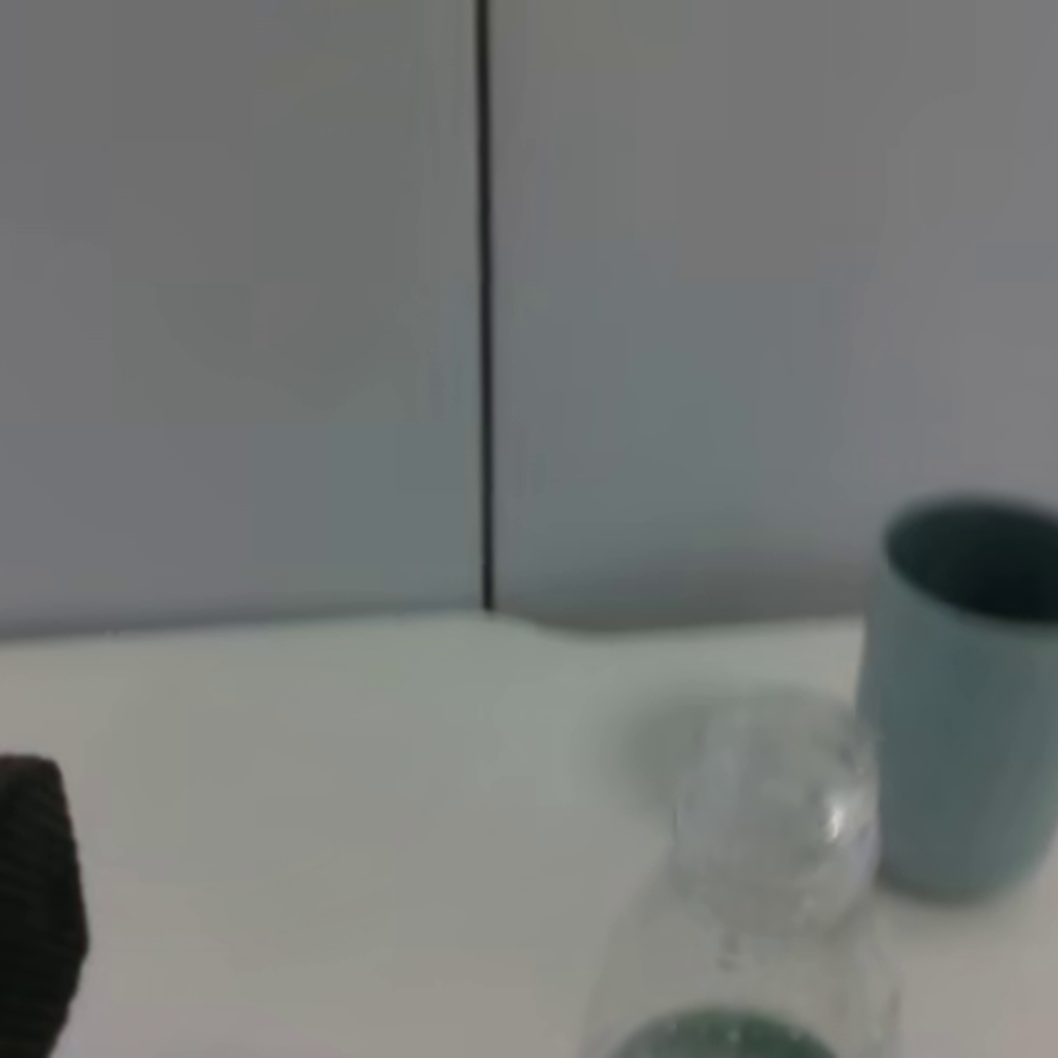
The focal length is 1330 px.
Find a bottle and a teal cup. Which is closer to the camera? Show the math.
Bottle: pixel (763, 893), depth ≈ 30.1 cm
Teal cup: pixel (1003, 600), depth ≈ 43.9 cm
Compare the depths: 30.1 < 43.9
Answer: bottle
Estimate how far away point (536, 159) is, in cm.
47.8
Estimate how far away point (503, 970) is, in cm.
36.7
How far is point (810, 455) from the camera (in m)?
0.560
